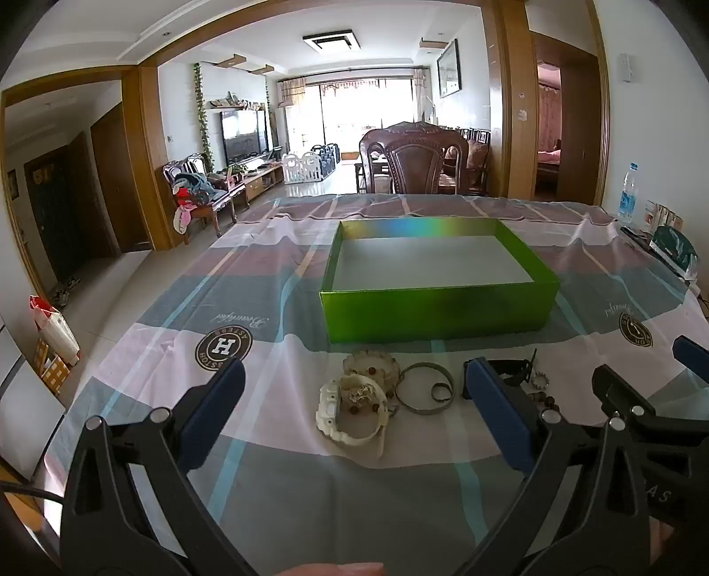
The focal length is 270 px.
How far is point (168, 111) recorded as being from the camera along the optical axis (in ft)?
7.493

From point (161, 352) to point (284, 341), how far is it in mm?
193

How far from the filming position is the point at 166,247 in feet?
8.919

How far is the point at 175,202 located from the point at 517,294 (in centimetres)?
336.5

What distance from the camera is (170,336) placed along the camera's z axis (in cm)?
33.1

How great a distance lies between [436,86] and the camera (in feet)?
13.398

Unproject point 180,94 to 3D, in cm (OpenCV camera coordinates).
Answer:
(-229.3, -244.4, 237.7)

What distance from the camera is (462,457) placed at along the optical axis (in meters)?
0.178

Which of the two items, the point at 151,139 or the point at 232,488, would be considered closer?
the point at 232,488

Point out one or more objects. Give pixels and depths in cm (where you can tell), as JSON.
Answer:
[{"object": "black watch", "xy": [510, 370], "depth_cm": 22.8}, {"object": "white watch", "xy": [350, 412], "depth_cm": 23.1}, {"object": "empty green box", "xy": [439, 310], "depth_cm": 27.5}, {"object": "clear bead bracelet", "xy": [372, 366]}, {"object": "metal bangle", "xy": [424, 388]}]

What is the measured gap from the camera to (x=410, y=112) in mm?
4910

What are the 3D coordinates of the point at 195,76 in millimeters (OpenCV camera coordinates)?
(-2260, -2893, 2518)

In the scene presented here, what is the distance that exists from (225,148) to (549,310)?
4554 millimetres

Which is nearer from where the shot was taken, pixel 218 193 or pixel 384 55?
pixel 218 193

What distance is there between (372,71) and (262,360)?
20.414 ft

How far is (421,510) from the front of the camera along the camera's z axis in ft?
0.475

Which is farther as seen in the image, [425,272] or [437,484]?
[425,272]

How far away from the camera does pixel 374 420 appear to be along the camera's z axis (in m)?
0.222
